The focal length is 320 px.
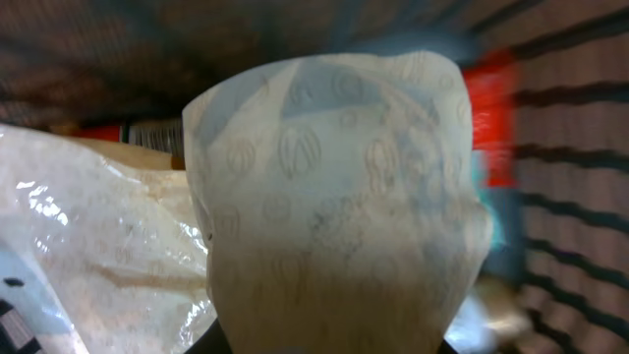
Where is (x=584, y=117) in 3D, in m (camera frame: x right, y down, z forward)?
(0.141, -0.032, 0.166)

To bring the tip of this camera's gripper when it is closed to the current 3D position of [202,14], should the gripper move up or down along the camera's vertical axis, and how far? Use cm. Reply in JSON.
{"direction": "up", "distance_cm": 8.9}

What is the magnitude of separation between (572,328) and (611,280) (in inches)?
1.89

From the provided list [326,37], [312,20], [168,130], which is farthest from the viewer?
[168,130]

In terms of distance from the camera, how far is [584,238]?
7.41 inches

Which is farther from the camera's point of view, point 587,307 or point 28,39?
point 587,307

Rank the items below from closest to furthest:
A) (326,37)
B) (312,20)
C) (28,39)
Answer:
1. (28,39)
2. (312,20)
3. (326,37)

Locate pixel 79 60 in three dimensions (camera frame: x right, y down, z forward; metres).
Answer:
(-0.086, -0.043, 0.115)

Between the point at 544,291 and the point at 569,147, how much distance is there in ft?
0.37

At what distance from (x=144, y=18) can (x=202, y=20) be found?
0.062ft

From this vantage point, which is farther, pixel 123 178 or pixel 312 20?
pixel 123 178

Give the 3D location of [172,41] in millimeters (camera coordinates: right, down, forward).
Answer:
(-54, -51, 119)

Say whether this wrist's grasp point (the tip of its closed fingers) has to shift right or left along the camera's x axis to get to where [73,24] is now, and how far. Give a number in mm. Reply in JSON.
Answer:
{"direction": "left", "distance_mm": 71}

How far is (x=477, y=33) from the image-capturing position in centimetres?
19.3

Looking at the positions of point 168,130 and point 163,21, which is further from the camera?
point 168,130

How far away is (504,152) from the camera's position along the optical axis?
21.9 cm

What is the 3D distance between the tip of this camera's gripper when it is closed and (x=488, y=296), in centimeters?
17.7

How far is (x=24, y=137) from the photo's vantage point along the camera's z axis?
157 mm

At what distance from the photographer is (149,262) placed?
18.6 cm

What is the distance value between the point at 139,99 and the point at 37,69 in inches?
2.06

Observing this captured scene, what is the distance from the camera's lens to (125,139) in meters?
0.19

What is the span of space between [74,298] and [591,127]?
12.22 inches

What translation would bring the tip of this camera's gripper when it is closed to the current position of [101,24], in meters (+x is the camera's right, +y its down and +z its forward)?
(-0.065, -0.081, 0.002)

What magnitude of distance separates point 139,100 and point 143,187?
0.151ft

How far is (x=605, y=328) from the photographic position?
7.45 inches

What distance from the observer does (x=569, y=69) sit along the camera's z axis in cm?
16.4

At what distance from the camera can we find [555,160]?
0.628 feet
